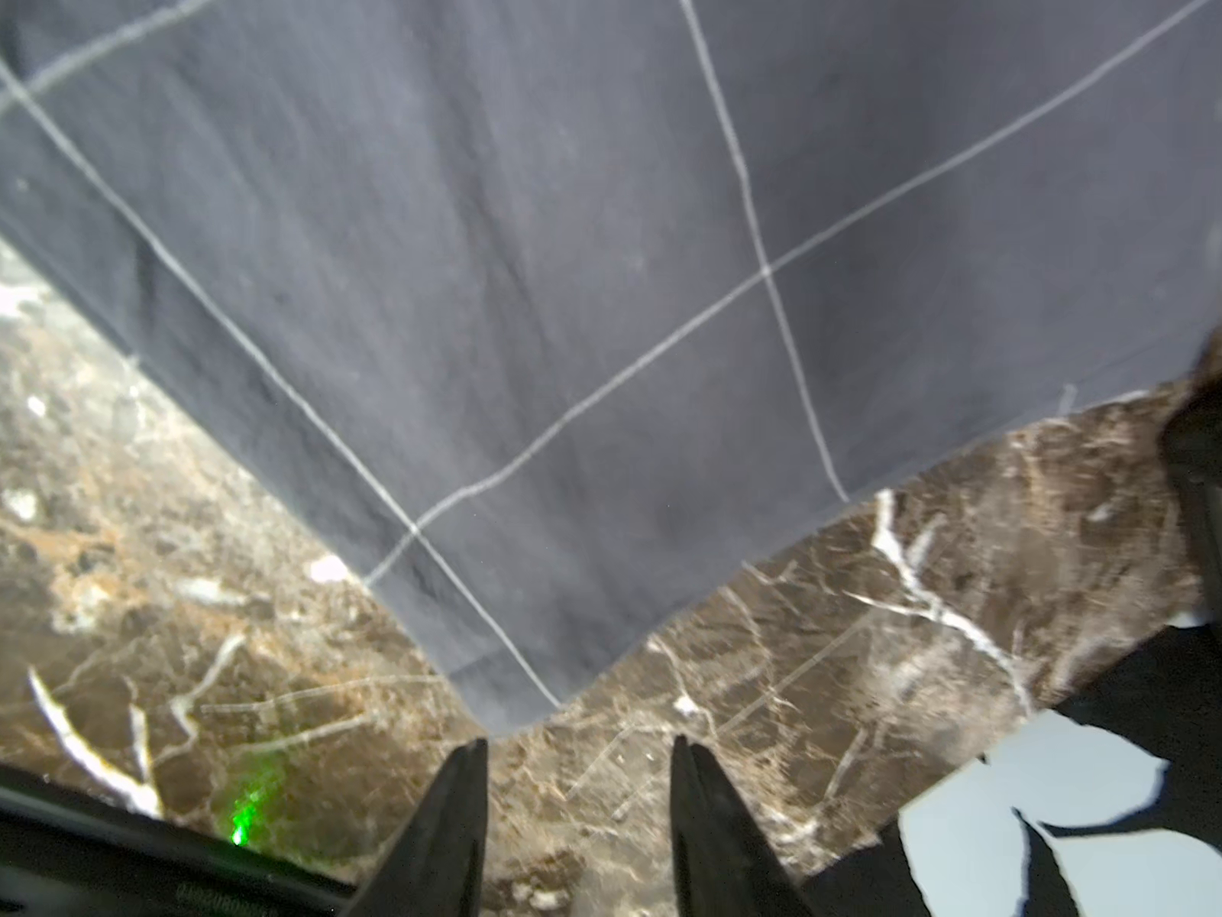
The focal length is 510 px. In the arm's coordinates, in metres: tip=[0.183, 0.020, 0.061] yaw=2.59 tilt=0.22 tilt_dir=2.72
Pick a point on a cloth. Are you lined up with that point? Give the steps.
Cloth: at (577, 284)
Going straight down, the gripper lands at: (535, 577)
Gap right in the image ≈ 0.009 m
Gap up in the image ≈ 0.073 m
Image right, in the arm's axes = (cos(yaw), sin(yaw)) = (cos(2.59), sin(2.59)) = (-0.852, 0.524)
Image up, in the arm's axes = (-sin(yaw), cos(yaw)) = (-0.524, -0.852)
Move = gap right × image right + gap up × image up = 0.009 × (-0.852, 0.524) + 0.073 × (-0.524, -0.852) = (-0.046, -0.057) m
Target = tip + move = (0.183, 0.020) + (-0.046, -0.057) = (0.137, -0.037) m
Length of the move = √((-0.046)² + (-0.057)²) = 0.073 m
Lined up (within 0.02 m)? 0.073 ≥ 0.02, so no
